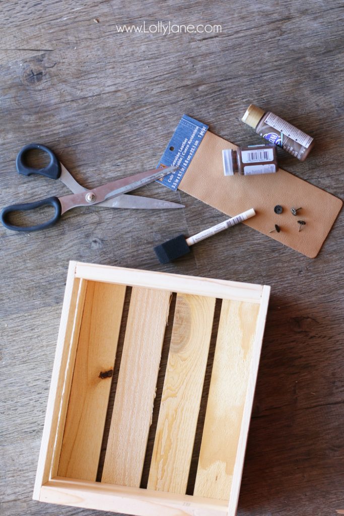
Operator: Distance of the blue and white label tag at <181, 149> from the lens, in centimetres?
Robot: 82.8 centimetres
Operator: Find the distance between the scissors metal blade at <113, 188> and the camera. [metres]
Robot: 0.816 metres
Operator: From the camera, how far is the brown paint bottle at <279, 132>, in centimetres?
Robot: 80.4 centimetres
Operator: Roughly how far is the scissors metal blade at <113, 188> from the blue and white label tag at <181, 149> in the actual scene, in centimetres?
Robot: 10.2 centimetres
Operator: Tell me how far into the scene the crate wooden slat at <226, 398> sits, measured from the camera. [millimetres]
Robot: 769 millimetres
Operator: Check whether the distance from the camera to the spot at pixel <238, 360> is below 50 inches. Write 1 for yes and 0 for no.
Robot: 1
